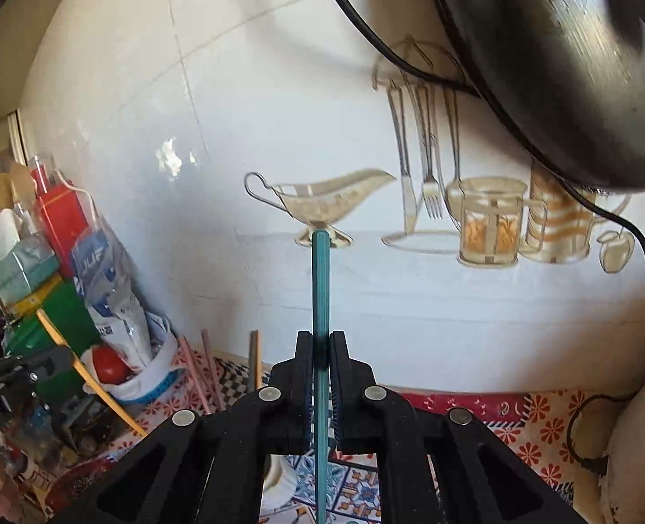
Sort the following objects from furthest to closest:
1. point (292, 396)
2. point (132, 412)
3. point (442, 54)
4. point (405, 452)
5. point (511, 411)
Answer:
point (132, 412) → point (511, 411) → point (442, 54) → point (292, 396) → point (405, 452)

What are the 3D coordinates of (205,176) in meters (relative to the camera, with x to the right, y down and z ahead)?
(-0.118, -0.087, 0.252)

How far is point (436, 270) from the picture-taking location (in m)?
0.219

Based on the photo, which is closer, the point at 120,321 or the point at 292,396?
the point at 292,396

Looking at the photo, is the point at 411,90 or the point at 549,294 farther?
the point at 549,294

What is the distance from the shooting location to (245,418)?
0.210 ft

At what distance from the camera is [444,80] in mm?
138

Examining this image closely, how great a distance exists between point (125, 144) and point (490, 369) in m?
0.524

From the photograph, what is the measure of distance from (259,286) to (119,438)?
376 millimetres

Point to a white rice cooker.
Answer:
(636,459)

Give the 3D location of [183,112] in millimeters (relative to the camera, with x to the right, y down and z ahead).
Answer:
(-136, -149, 217)

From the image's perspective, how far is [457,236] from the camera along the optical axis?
0.197m

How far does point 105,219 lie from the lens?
1.219 ft

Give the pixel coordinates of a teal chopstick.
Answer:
(320,286)

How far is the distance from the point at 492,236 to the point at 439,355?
0.149 m

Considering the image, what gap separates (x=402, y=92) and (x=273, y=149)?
11.3 centimetres

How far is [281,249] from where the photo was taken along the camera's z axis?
0.880 ft

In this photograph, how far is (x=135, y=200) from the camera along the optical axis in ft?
1.036

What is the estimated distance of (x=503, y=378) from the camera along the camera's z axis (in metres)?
0.252

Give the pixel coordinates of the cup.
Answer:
(279, 481)
